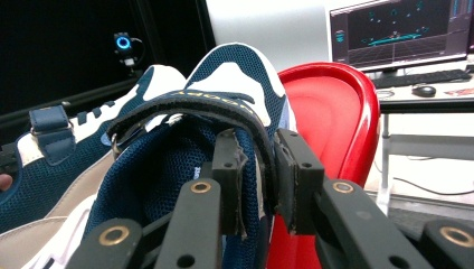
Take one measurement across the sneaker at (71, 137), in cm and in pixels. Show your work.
Actual size ≈ 5.6 cm
Edges: (38, 109), (99, 160)
Size in pixels = √((99 − 38)² + (160 − 109)²) = 80 px
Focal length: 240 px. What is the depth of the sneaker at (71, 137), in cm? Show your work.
Distance = focal length × actual size ÷ size in pixels = 240 × 5.6 ÷ 80 = 16.8 cm
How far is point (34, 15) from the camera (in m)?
0.937
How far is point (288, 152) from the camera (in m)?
0.088
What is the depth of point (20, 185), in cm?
16.5
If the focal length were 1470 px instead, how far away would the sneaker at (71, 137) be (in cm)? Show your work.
Distance = focal length × actual size ÷ size in pixels = 1470 × 5.6 ÷ 80 = 102.9 cm
